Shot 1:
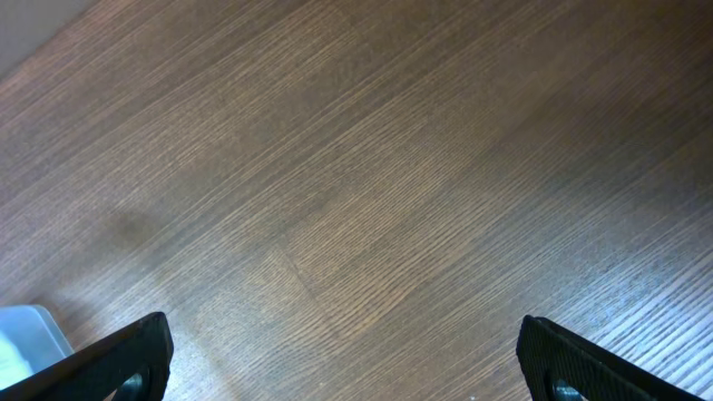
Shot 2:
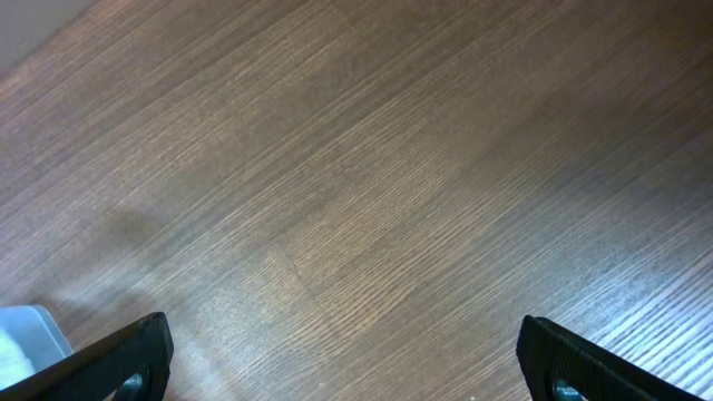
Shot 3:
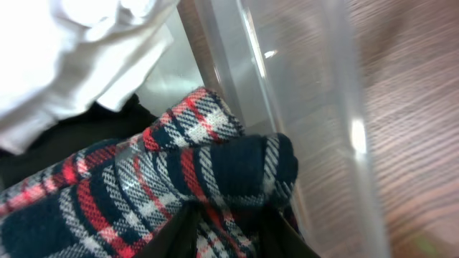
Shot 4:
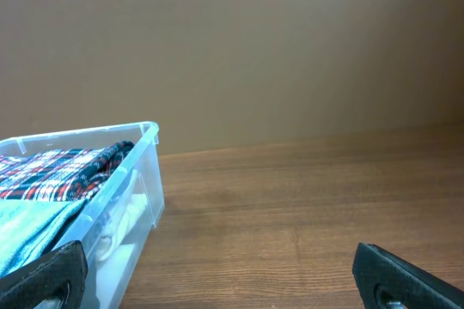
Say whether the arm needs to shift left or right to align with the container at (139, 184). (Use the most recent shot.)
Left for the container at (139, 184).

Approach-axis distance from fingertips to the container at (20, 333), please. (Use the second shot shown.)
The container at (20, 333) is 140 millimetres ahead.

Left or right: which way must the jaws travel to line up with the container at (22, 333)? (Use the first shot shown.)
Left!

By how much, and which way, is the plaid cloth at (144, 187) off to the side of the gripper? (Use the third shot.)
32 millimetres to the left, roughly.

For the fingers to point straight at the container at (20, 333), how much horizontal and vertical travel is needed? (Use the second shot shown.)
Shift it 264 millimetres to the left and 144 millimetres down.

